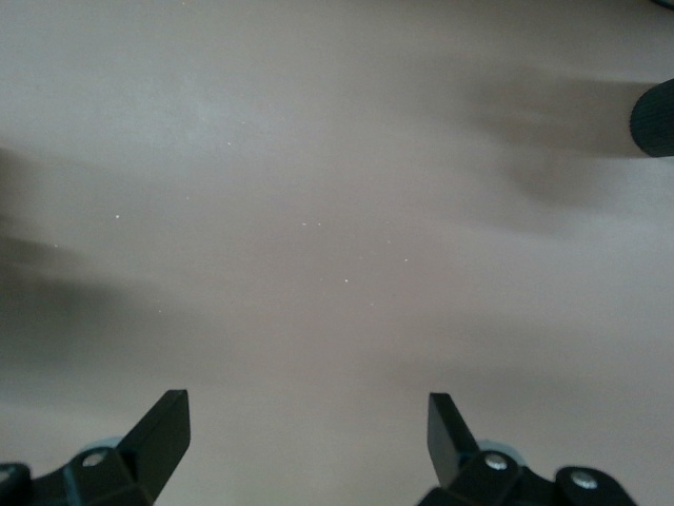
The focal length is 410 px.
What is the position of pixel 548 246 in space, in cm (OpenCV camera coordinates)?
(29.3, -1.2, 56.9)

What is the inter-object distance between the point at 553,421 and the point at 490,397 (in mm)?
102

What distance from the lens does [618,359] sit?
0.587 meters

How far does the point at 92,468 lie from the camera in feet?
0.343

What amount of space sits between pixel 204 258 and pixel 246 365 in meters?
0.169

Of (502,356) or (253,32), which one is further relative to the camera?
(502,356)

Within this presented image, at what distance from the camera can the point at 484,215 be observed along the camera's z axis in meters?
0.567

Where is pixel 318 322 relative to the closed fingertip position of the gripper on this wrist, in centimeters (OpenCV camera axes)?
(-2.0, 3.8, 42.9)

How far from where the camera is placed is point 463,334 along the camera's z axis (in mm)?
589

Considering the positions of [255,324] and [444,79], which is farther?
[255,324]

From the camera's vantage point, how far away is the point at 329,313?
0.591 meters

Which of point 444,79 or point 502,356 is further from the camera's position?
point 502,356

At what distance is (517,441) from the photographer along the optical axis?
1.993 ft

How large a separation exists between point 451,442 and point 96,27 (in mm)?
670

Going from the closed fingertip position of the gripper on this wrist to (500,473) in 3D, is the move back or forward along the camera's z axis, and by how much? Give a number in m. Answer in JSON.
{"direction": "back", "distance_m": 0.064}

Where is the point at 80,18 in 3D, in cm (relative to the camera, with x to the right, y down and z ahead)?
(-35.1, -32.0, 54.8)

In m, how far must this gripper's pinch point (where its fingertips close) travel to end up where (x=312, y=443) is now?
0.508

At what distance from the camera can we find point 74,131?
1.861 ft

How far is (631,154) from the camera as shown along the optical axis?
55.1cm

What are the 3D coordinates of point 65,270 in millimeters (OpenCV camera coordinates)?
(-402, 23, 593)

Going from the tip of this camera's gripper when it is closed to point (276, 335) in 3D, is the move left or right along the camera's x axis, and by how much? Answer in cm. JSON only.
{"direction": "left", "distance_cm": 8.2}

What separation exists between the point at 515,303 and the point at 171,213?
0.508 metres

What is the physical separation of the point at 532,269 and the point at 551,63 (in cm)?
27.8

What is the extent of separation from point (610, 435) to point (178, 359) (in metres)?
0.655

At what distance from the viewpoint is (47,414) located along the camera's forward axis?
24.55 inches
